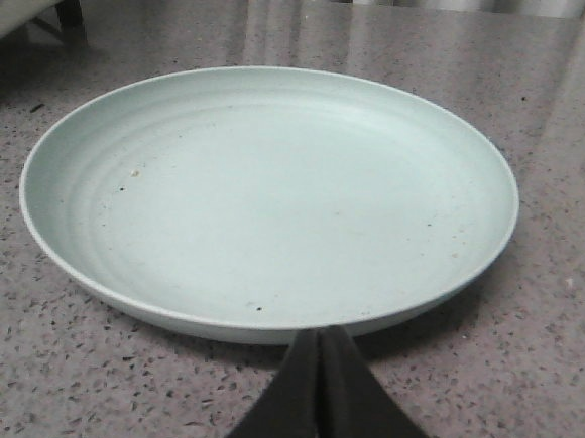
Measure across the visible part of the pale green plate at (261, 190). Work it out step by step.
Physical size ≈ 18.5 cm
Edges: (20, 205), (518, 205)
Size in the image = 518 − 20 = 498 px
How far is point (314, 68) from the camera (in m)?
0.381
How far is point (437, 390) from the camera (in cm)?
16.0
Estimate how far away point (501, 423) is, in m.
0.152
